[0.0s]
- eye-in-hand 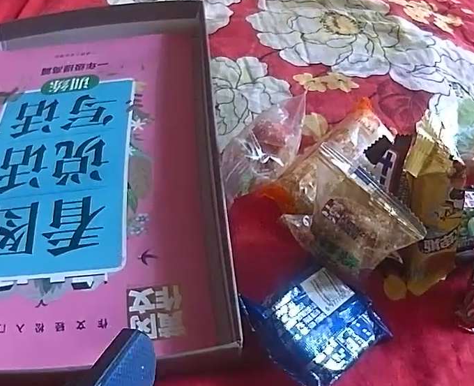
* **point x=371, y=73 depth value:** 332mm
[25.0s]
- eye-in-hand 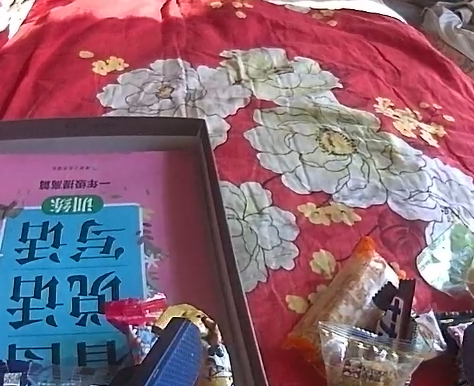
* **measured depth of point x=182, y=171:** 362mm
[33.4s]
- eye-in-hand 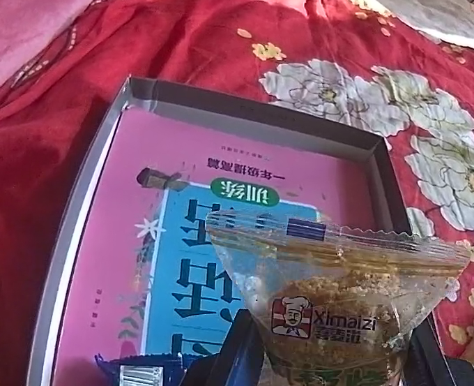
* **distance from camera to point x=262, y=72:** 433mm
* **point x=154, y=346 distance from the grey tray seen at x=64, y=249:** 73mm
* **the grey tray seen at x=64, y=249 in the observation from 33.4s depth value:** 231mm
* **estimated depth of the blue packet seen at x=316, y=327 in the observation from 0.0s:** 196mm
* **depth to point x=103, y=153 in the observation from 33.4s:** 296mm
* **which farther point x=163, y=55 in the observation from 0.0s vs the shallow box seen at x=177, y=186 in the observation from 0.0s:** point x=163, y=55 in the observation from 0.0s
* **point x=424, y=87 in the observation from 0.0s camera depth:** 321mm
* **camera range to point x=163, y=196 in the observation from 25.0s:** 342mm
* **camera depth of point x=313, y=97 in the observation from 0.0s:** 317mm
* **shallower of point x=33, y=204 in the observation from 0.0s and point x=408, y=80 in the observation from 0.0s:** point x=33, y=204 in the observation from 0.0s
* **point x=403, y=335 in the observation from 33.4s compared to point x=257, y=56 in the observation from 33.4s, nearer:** point x=403, y=335 in the observation from 33.4s
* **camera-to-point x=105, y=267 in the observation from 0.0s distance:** 235mm
